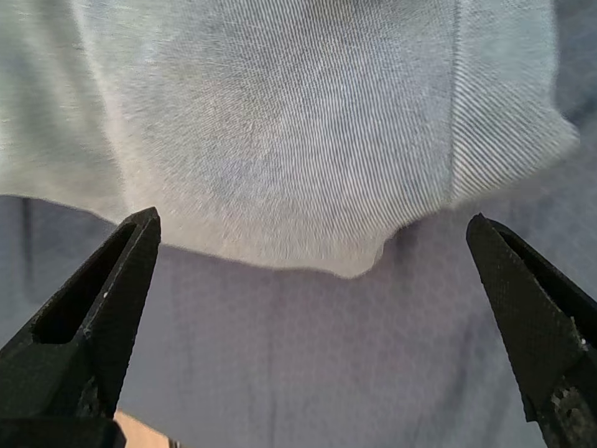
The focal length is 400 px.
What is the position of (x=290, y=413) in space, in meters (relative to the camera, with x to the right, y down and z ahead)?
(-0.005, 0.121, 0.257)

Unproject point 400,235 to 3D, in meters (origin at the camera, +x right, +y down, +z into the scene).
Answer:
(0.049, 0.006, 0.197)

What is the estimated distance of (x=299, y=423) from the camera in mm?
256

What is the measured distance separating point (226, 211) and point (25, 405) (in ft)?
0.434

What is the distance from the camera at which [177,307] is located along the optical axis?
0.268 m

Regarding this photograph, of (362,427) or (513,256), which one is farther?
(362,427)

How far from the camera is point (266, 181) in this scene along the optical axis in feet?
0.567

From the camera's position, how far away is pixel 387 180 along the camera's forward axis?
0.150 metres

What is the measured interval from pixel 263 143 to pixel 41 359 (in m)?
0.124

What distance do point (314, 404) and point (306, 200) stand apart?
14.4cm

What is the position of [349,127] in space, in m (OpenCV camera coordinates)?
(0.019, -0.037, 0.154)

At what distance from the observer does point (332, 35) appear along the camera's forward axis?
0.149 m

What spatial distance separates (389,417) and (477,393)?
5.3cm

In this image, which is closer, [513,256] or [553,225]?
[513,256]

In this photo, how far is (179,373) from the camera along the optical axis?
28.6cm

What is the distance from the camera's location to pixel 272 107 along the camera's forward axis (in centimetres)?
16.6

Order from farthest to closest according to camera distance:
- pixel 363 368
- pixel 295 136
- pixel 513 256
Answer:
pixel 363 368 → pixel 295 136 → pixel 513 256

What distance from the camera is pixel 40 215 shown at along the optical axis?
0.948ft

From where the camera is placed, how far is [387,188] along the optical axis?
0.495 feet

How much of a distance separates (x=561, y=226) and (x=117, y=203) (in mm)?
223

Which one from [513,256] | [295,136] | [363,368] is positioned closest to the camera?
[513,256]
